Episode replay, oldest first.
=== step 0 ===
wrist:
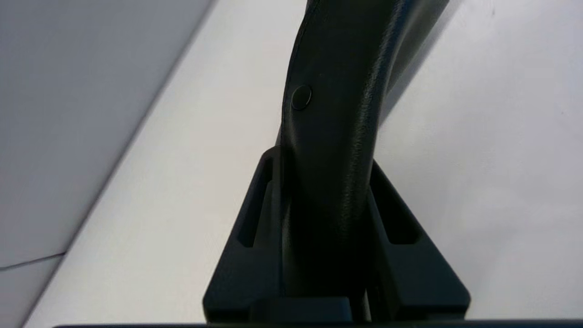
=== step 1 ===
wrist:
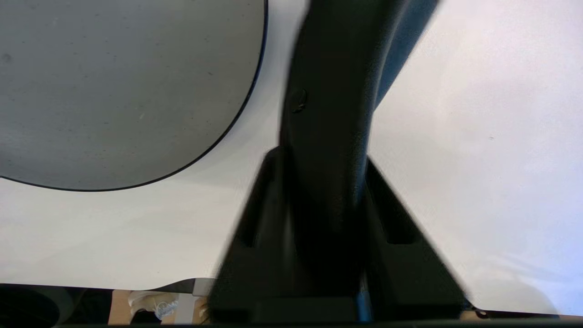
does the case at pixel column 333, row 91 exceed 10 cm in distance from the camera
No

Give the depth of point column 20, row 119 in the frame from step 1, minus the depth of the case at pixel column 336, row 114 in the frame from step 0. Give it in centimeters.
9.5 cm

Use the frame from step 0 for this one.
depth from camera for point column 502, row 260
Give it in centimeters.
15.3 cm

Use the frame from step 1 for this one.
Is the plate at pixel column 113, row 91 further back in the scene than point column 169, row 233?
No

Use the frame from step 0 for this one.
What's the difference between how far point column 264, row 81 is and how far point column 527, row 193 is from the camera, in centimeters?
4.0 cm

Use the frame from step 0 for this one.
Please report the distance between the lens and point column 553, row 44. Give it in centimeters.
15.3 cm

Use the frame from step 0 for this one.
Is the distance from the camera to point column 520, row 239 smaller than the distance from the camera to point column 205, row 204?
Yes

